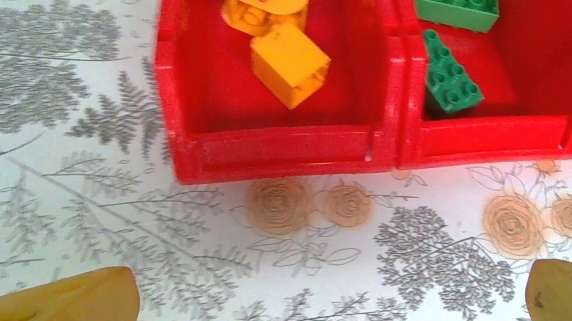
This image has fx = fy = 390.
[request] If I tell a helper to swap the yellow brick at (x=288, y=62) with the green brick at (x=448, y=0), in which direction would they carry the yellow brick at (x=288, y=62) across the image, left or right?
[reply] Right.
[request] To push the yellow brick at (x=288, y=62) away from the green brick at (x=448, y=0), which side of the yellow brick at (x=288, y=62) does my hand go on, left or right, from the camera's view?
[reply] Right.
